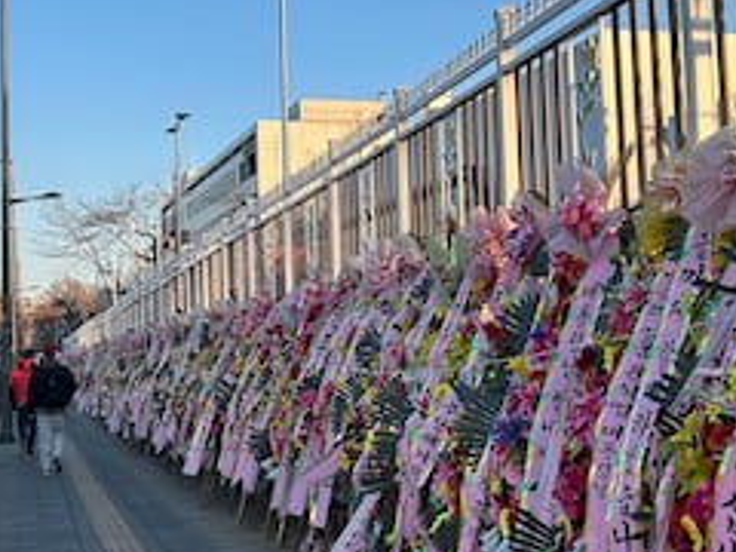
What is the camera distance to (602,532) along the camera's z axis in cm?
362

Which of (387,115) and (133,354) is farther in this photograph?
(133,354)

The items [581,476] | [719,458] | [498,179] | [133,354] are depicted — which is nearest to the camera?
[719,458]

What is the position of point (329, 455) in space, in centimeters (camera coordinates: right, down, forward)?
(-22, 100, 702)

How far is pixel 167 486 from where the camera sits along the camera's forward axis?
14.0 m

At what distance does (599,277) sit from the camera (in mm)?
4407

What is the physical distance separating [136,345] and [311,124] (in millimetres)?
31150

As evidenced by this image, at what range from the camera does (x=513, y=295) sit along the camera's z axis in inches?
202

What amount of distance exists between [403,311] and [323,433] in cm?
105

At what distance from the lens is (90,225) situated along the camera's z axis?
5001cm

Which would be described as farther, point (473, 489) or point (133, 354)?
point (133, 354)

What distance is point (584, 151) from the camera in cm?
608

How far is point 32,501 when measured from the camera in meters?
12.7

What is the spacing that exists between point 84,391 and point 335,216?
2057cm

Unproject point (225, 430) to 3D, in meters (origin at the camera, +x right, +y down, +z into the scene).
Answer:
(-1.17, 1.26, 10.20)

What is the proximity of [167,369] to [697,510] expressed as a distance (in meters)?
11.6

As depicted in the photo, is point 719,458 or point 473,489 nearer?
point 719,458

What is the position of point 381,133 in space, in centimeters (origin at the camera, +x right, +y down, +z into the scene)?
(10, -105, 919)

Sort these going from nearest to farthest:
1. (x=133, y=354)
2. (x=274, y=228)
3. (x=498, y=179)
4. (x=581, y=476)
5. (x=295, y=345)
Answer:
(x=581, y=476) → (x=498, y=179) → (x=295, y=345) → (x=274, y=228) → (x=133, y=354)

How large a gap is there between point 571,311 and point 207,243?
41.0 feet

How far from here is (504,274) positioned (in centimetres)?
532

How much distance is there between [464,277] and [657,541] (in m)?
2.55

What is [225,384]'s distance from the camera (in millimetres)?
10486
